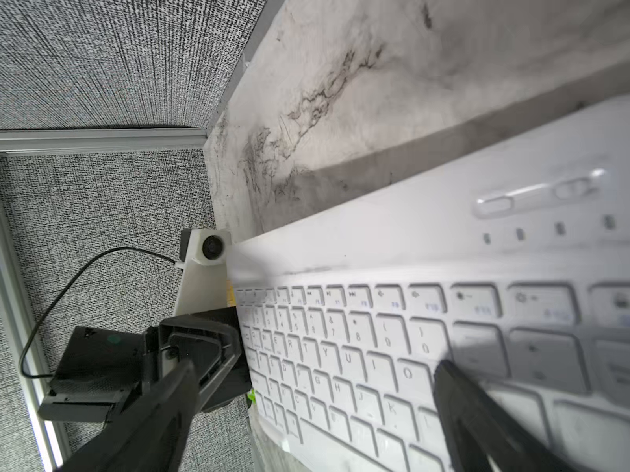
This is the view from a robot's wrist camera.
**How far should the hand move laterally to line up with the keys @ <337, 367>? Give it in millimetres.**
right 8 mm

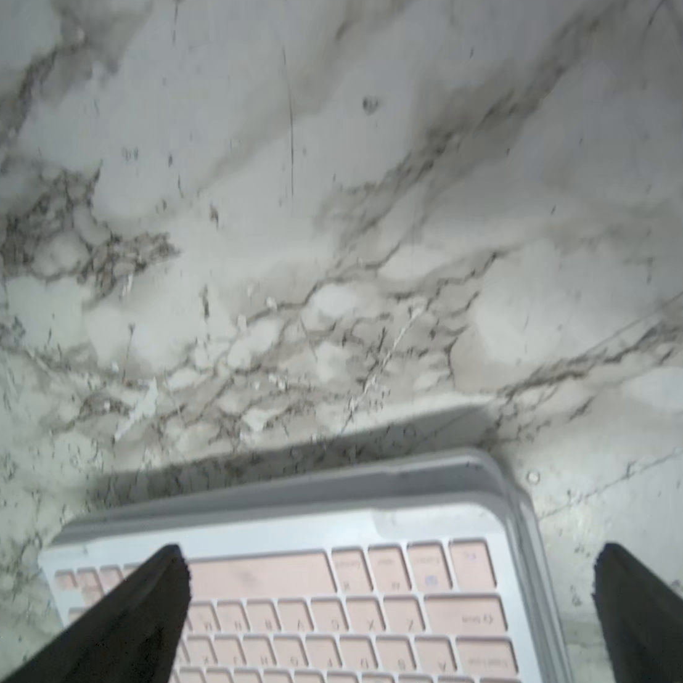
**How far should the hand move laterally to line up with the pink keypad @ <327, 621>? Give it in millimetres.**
left 30 mm

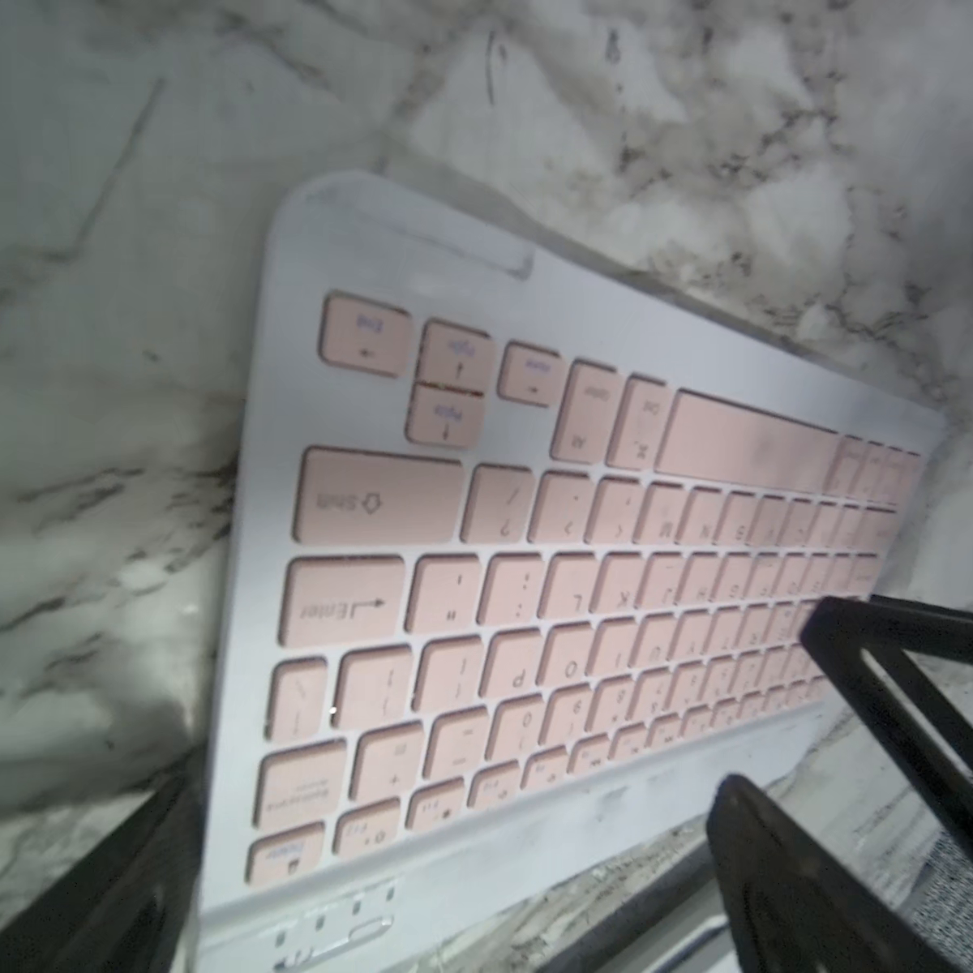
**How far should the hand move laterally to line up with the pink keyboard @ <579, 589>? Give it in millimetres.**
right 30 mm

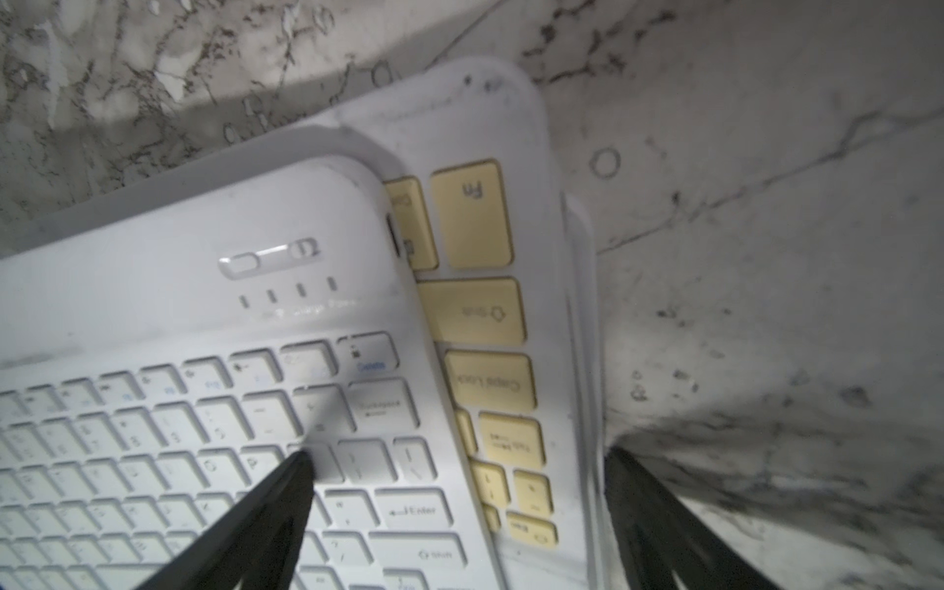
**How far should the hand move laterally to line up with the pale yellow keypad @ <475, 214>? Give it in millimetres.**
right 2 mm

